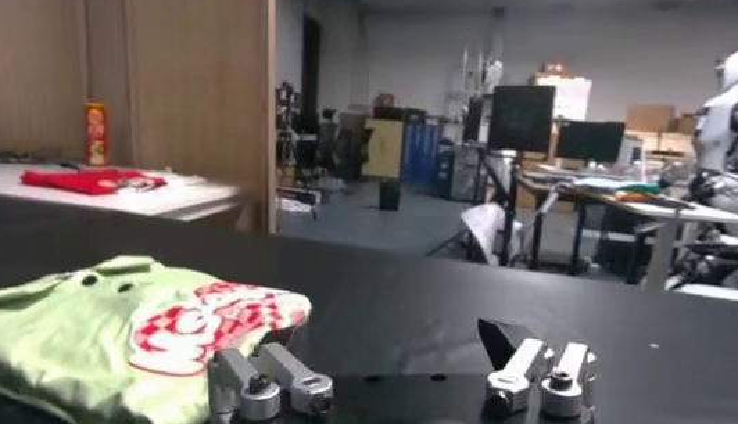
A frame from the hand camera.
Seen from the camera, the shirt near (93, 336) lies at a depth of 0.34 m.
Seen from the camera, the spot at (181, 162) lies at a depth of 1.71 m.
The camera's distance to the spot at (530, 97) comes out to 2.21 m.
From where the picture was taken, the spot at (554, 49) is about 7.54 m away.
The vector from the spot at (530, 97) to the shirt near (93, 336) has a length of 2.21 m.
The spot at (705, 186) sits 2.25 m from the camera.
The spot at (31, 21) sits 1.84 m from the camera.
